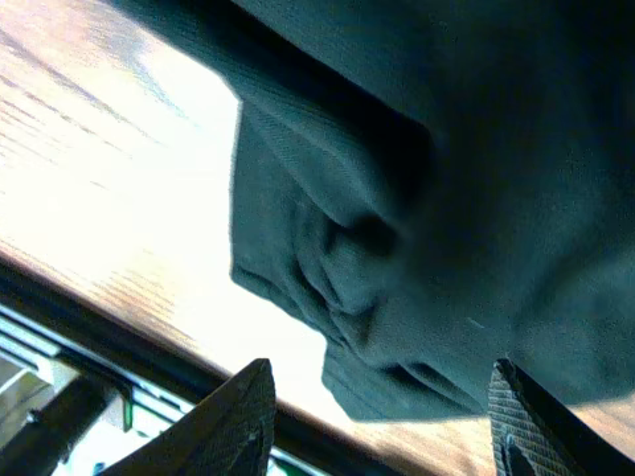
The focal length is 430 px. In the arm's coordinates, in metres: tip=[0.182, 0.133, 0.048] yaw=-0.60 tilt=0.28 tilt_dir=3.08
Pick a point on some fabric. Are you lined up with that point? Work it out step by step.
Fabric: pixel (520, 192)
Going straight down, the gripper lands at: (423, 254)
Gap right in the picture ≈ 0.026 m
Gap up in the picture ≈ 0.025 m
Picture right, in the arm's axes = (cos(yaw), sin(yaw)) = (cos(-0.60), sin(-0.60)) = (0.825, -0.565)
Picture up, in the arm's axes = (-sin(yaw), cos(yaw)) = (0.565, 0.825)
Move = gap right × picture right + gap up × picture up = 0.026 × (0.825, -0.565) + 0.025 × (0.565, 0.825) = (0.036, 0.006) m
New position = tip + move = (0.182, 0.133) + (0.036, 0.006) = (0.218, 0.139) m
Length of the move = √(0.036² + 0.006²) = 0.036 m
Lined up (within 0.02 m)? 0.036 ≥ 0.02, so no
